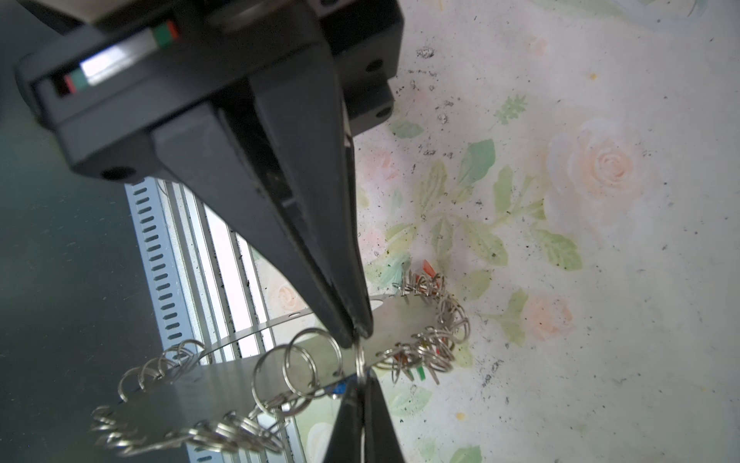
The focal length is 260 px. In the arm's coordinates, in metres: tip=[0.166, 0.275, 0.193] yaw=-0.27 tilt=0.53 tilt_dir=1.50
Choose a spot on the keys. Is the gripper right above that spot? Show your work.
Keys: pixel (424, 360)
Going straight down, the gripper lands at: (379, 305)
Gap right in the image: about 0.026 m
Gap up in the image: about 0.003 m
Image right, in the arm's axes = (cos(yaw), sin(yaw)) = (cos(-0.27), sin(-0.27)) = (0.964, -0.267)
Image up, in the arm's axes = (-sin(yaw), cos(yaw)) = (0.267, 0.964)
Move = gap right * image right + gap up * image up = 0.026 * (0.964, -0.267) + 0.003 * (0.267, 0.964) = (0.026, -0.004) m
Goal = tip + move = (0.166, 0.275) + (0.026, -0.004) = (0.192, 0.271) m
Length of the move = sqrt(0.026^2 + (-0.004)^2) = 0.026 m
Lined up (within 0.02 m)? 0.026 >= 0.02, so no
